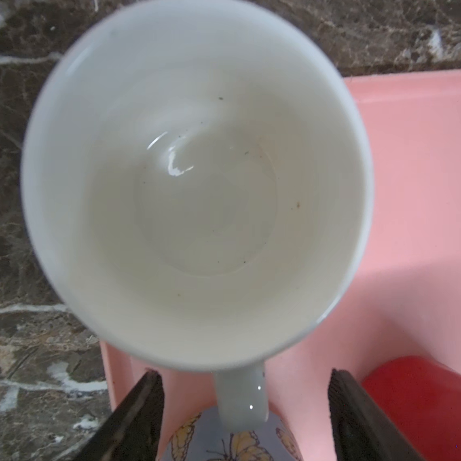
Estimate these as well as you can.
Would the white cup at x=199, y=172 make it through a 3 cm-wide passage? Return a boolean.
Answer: false
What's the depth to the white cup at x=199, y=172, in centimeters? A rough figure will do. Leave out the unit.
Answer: 15
